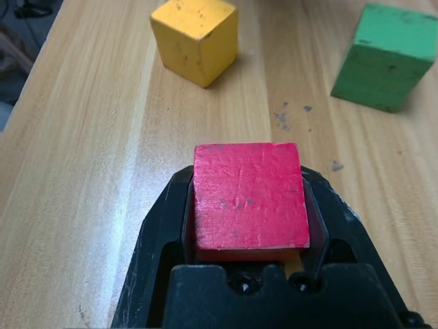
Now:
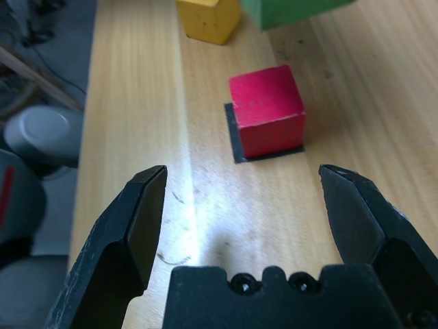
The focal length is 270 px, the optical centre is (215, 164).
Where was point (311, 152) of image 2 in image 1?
hidden
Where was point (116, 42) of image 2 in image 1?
[72, 52]
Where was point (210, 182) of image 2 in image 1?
hidden
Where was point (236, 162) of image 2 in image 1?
hidden
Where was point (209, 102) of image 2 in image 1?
[167, 168]
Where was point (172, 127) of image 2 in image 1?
[108, 195]
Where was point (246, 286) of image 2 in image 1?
on the gripper
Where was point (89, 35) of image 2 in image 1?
hidden
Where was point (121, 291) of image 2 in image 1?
on the gripper
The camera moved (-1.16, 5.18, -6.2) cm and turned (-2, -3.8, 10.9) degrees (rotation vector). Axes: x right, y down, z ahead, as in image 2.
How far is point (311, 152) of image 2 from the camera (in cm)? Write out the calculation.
Same point in image 1: hidden, so can't triangulate
Depth ≈ 18.3 cm
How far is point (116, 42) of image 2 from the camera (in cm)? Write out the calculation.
Same point in image 1: (72, 52)
Lens distortion: small
With the camera's turn undone = (72, 52) rotated by (2, 3.8, -10.9) degrees = (74, 72)
Shift in x = 74 - 116 = -42 px
Pixels from centre = 74 - 215 = -141 px
Depth = (focal length · move right - pixels from centre · move ahead) / shift = (270 · (-1.16) - (-141) · (-6.2)) / (-42) = (-313.2 - 874.2) / (-42) = -1187.4 / (-42) = 28.3 cm
